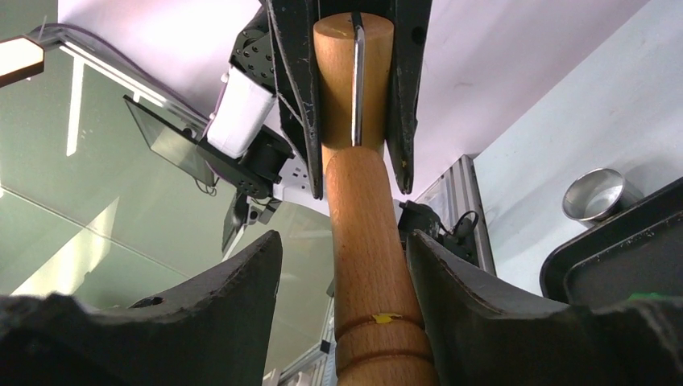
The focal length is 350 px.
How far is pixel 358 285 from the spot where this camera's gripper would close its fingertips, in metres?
0.041

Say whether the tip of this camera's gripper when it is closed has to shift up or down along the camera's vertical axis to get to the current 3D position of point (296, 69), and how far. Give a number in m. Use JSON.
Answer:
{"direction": "up", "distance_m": 0.080}

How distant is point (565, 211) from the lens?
0.416 m

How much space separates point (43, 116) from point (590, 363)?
156.8 centimetres

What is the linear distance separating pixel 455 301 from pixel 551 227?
1.512 feet

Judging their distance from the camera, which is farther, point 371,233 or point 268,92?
point 268,92

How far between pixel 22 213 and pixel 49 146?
47.3 centimetres

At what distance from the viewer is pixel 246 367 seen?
98mm

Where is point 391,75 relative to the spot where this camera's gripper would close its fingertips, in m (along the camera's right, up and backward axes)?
(0.025, 0.080, -0.031)

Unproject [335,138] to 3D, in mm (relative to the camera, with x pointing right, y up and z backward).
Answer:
(-5, 29, -182)

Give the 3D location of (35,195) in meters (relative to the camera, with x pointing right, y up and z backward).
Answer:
(-1.258, -0.006, -1.397)

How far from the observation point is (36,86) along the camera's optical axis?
1105 mm

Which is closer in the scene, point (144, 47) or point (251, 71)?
point (251, 71)

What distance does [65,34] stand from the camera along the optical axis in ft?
2.531

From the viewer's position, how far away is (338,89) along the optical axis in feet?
0.560

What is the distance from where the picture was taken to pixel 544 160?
0.553 metres

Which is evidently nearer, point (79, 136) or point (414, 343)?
point (414, 343)

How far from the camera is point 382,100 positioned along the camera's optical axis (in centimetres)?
18.4

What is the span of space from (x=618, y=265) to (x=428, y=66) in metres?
0.487

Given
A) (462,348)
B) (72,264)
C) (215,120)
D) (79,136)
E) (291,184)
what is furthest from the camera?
(72,264)

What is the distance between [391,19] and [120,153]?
1321 millimetres

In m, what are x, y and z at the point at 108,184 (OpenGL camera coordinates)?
(-0.901, 0.035, -1.310)

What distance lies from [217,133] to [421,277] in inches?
16.03

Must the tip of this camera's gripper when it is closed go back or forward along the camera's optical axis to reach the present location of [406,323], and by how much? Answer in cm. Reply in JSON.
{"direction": "back", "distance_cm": 4.8}

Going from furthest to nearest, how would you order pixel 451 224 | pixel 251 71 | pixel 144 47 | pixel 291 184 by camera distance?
1. pixel 144 47
2. pixel 451 224
3. pixel 291 184
4. pixel 251 71

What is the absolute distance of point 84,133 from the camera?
119.0 centimetres

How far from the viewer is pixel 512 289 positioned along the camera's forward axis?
82 millimetres
